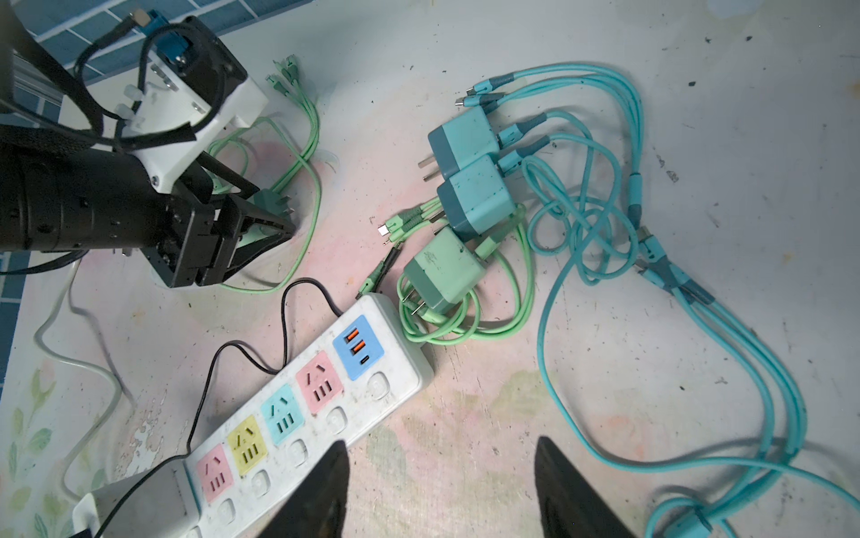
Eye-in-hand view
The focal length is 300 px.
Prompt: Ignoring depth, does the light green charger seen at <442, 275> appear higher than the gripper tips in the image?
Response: yes

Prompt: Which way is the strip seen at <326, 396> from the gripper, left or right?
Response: left

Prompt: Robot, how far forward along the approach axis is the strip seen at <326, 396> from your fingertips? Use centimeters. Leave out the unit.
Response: 10.7

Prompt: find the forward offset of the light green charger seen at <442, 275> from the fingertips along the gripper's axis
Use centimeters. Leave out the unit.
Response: 12.5

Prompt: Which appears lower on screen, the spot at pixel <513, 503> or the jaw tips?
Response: the spot at pixel <513, 503>

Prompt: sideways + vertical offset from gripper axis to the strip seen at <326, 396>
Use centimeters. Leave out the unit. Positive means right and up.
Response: -8.2, -8.8

